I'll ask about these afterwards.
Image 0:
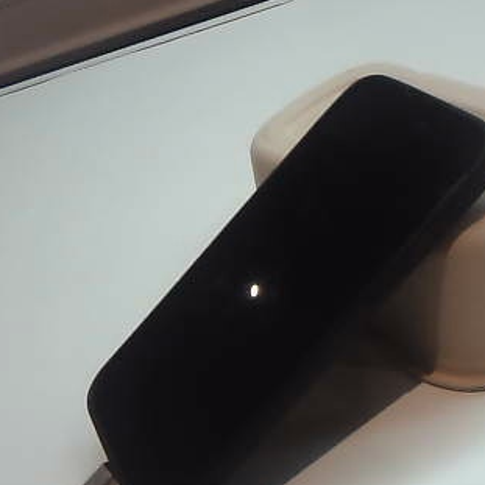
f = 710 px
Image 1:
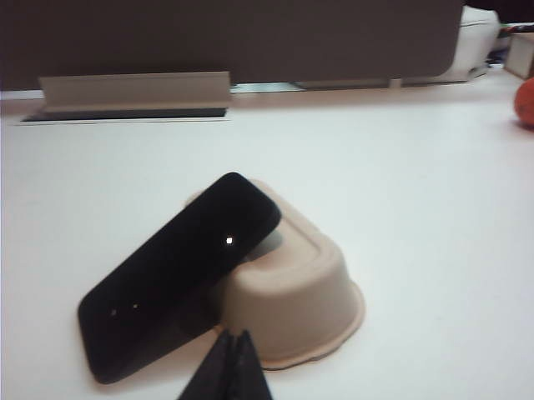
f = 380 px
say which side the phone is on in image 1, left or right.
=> left
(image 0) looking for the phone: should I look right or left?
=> right
